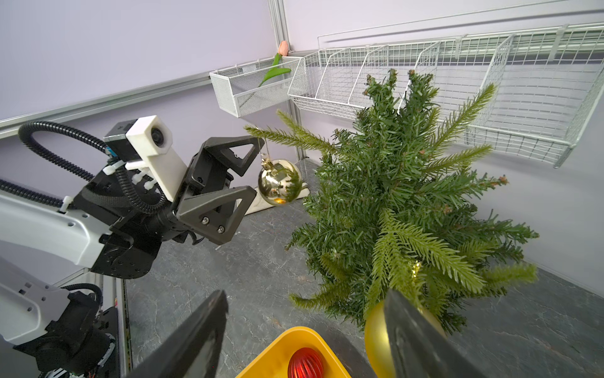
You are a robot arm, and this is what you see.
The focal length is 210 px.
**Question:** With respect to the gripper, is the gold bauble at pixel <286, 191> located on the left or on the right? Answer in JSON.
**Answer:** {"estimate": "left"}

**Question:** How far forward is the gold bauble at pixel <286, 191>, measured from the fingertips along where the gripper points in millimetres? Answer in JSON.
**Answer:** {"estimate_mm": 135}

